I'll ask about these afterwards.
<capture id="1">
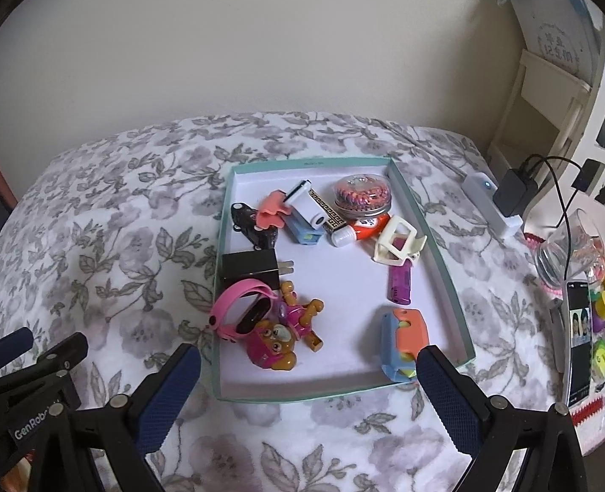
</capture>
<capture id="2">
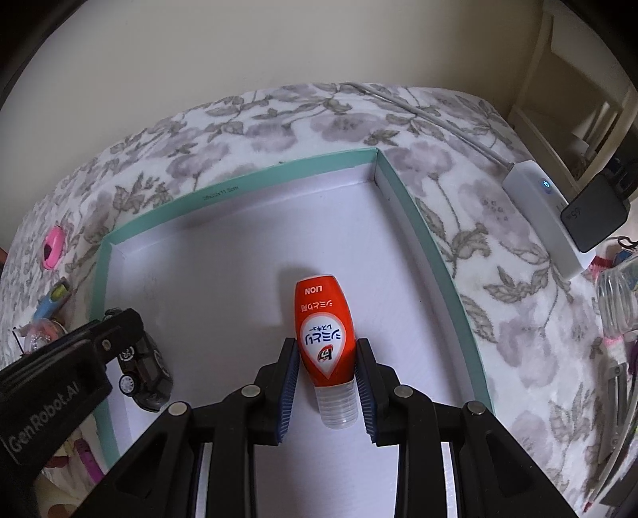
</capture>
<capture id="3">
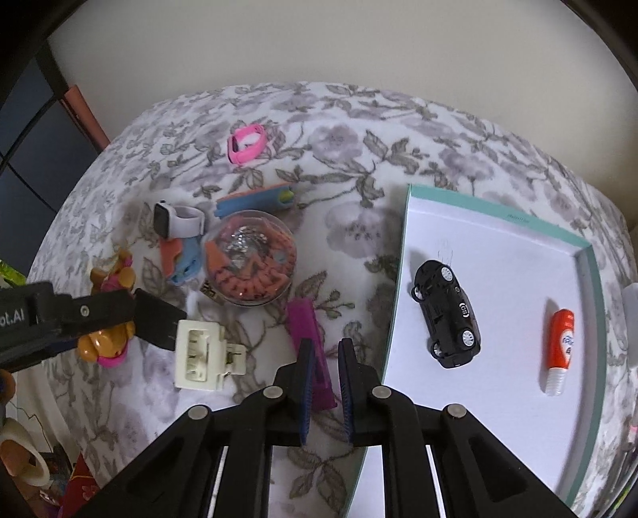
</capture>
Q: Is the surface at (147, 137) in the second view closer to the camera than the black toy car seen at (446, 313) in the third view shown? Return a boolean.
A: false
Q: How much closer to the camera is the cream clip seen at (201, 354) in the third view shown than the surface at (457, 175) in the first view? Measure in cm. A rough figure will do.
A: 23
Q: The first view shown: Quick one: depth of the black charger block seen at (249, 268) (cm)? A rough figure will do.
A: 23
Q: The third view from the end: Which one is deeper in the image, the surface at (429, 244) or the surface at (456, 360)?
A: surface at (429, 244)
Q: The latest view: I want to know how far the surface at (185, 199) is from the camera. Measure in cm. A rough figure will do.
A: 25
